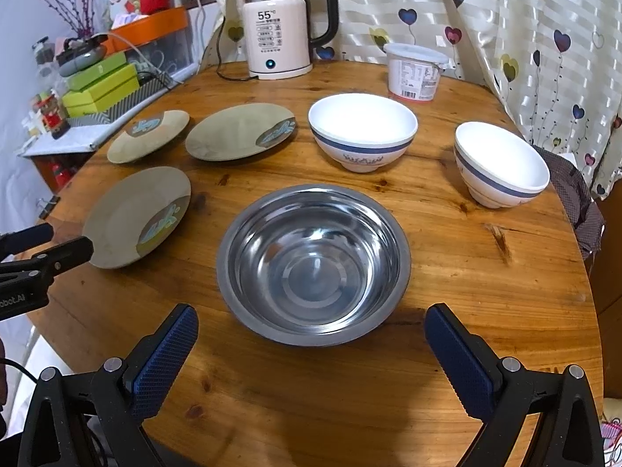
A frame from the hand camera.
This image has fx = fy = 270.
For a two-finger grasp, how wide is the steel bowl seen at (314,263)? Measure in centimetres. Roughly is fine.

13

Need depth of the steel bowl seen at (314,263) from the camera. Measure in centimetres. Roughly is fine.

21

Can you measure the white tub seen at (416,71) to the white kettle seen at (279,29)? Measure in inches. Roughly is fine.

11

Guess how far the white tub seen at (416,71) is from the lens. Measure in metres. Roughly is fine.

0.36

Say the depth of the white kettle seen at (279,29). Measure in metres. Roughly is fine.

0.42

